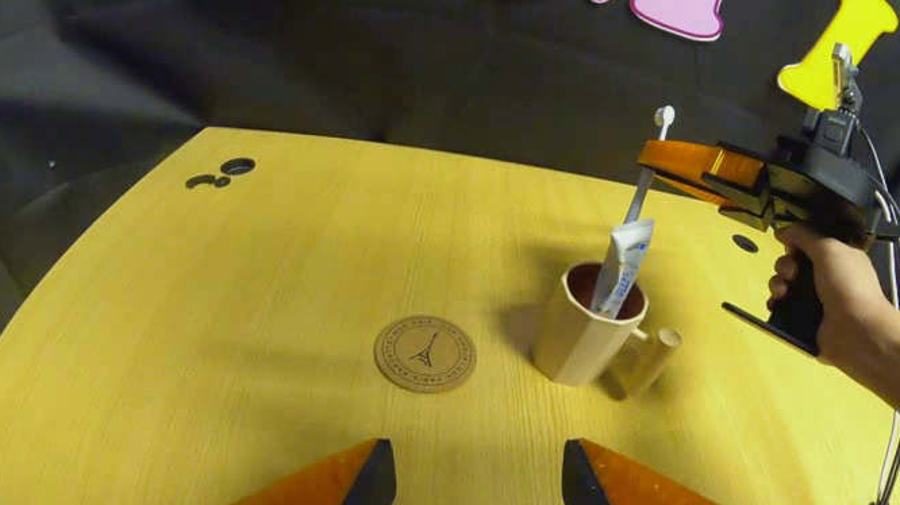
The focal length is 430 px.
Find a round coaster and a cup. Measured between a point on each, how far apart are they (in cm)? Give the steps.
Round coaster: pixel (426, 353), depth: about 35.0 cm
Cup: pixel (587, 328), depth: about 30.7 cm
Offset in the image plane: about 12.8 cm
Depth offset = 35.0 - 30.7 = 4.3 cm
Total distance = sqrt(offset in the image plane^2 + depth offset^2) = sqrt(12.8^2 + 4.3^2) = 13.5 cm
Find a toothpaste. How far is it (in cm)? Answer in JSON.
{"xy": [623, 266], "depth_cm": 28.7}
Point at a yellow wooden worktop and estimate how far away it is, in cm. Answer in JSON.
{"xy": [233, 328], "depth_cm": 32.1}
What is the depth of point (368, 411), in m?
0.297
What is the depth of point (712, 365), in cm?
39.4
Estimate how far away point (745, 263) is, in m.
0.572
